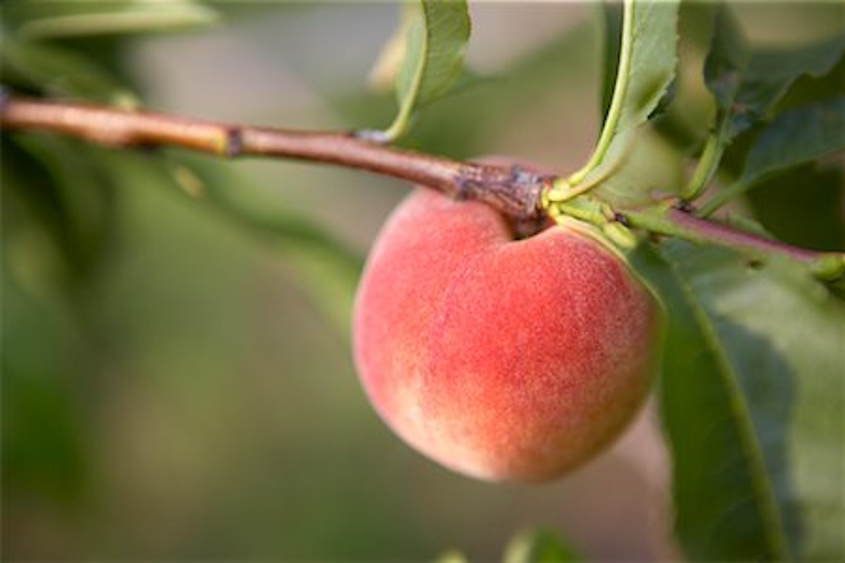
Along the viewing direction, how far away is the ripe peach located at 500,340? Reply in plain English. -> Its depth is about 35.8 cm.
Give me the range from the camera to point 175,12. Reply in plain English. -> 46.9 cm from the camera.
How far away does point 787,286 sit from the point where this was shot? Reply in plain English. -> It's about 33.1 cm away.
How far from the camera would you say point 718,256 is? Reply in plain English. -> It's about 33.9 cm away.
